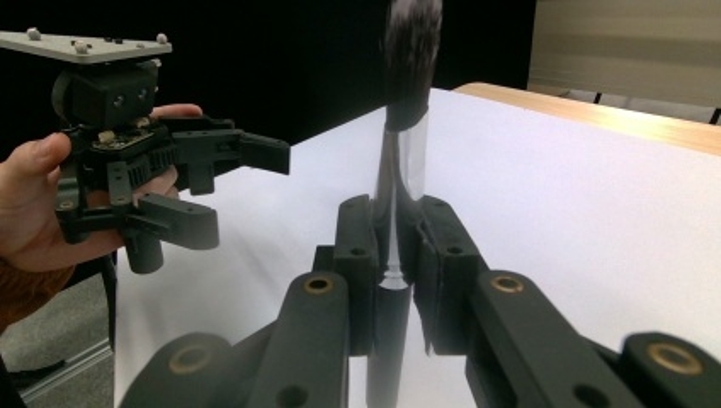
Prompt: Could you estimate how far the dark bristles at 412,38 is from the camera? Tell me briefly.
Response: Approximately 7.1 cm.

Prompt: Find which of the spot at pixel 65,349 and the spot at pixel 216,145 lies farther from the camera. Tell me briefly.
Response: The spot at pixel 65,349 is farther.

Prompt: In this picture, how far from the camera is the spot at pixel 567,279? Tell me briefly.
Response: Depth: 24.8 cm.

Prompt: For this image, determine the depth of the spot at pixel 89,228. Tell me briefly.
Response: 17.8 cm.

